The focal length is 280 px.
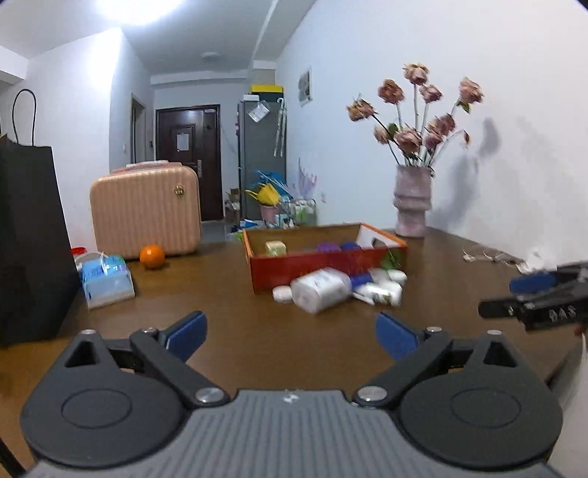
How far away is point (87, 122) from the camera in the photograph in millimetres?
2096

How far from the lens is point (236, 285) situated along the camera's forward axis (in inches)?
21.15

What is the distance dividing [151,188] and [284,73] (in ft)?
10.207

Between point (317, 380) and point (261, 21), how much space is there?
11.477 ft

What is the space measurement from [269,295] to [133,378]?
1.462 ft

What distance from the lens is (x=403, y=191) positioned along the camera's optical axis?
2.804ft

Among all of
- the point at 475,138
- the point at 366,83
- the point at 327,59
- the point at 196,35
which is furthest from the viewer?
the point at 196,35

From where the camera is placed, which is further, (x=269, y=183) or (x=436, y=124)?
(x=269, y=183)

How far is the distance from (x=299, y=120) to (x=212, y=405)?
2.895 metres

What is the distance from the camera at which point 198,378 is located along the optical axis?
0.205 feet

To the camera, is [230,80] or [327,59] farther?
[230,80]

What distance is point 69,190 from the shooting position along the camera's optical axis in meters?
2.193

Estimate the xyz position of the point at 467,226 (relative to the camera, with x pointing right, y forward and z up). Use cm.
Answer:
(62.9, 86.6, 4.9)

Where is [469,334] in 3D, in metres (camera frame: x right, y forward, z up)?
(0.266, 0.341, -0.142)

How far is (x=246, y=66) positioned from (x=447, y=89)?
404.5 centimetres

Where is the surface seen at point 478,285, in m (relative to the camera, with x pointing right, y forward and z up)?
(0.396, 0.499, -0.098)

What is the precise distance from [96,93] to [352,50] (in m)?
2.505

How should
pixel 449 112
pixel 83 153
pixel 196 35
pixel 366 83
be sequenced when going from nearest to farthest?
1. pixel 449 112
2. pixel 366 83
3. pixel 83 153
4. pixel 196 35

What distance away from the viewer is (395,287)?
477 mm

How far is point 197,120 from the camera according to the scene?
4.386 m

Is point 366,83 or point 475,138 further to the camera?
point 366,83

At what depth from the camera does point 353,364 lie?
30.9 cm

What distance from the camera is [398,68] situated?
43.26 inches
